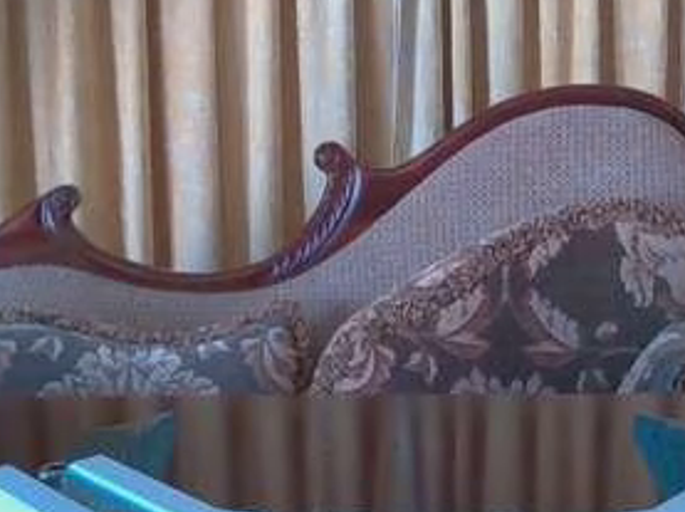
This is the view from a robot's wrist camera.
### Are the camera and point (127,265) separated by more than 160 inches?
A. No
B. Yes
A

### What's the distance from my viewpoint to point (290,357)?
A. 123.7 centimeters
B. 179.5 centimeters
B

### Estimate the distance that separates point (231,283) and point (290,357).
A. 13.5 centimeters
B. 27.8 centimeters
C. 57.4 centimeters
B

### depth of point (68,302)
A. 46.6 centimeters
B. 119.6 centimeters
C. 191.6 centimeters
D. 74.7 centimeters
C

